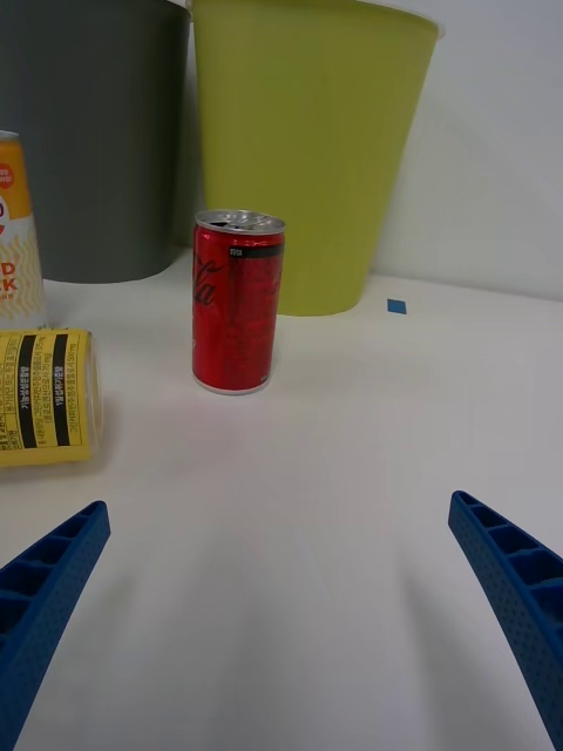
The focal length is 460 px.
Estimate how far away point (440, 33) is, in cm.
34.3
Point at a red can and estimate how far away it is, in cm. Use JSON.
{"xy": [238, 302], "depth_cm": 26.2}
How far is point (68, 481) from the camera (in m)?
0.217
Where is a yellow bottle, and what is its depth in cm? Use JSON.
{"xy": [48, 396], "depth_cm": 19.1}
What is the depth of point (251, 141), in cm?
34.7
